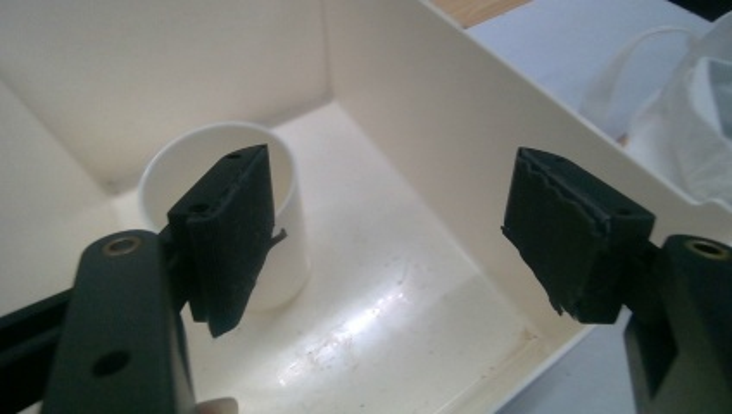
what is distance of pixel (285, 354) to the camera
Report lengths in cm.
22.7
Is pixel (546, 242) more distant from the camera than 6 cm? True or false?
True
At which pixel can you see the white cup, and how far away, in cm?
(290, 214), 17.5 cm
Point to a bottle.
Bottle not visible
